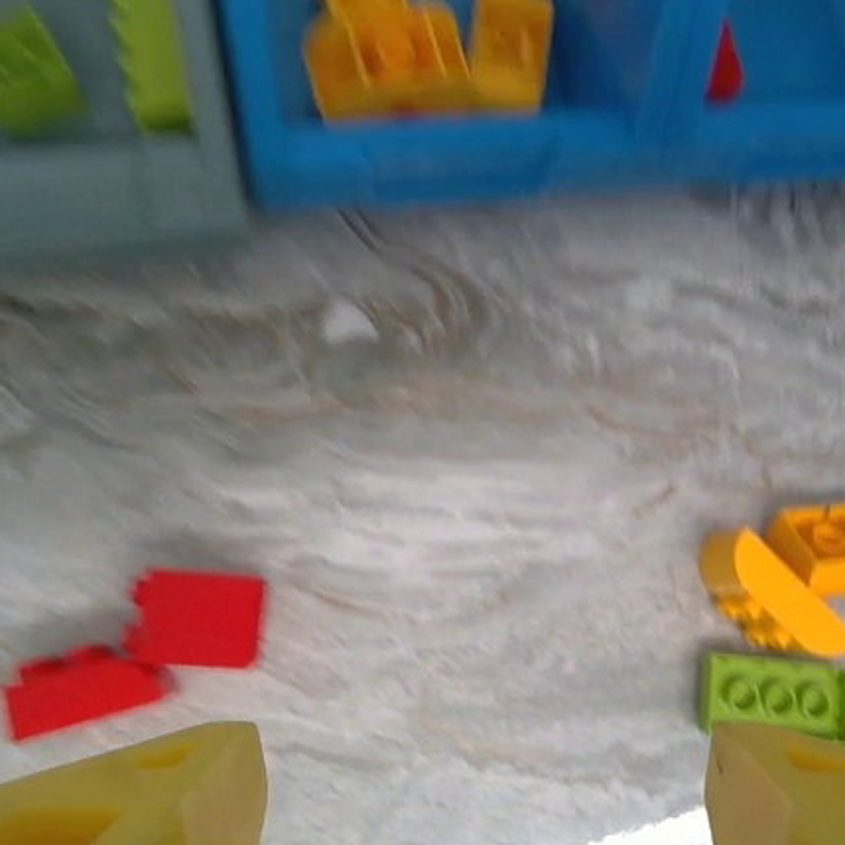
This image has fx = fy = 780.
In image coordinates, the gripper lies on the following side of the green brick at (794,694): left.
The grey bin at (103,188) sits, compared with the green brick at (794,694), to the left in the photo.
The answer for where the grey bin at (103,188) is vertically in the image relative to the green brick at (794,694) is up.
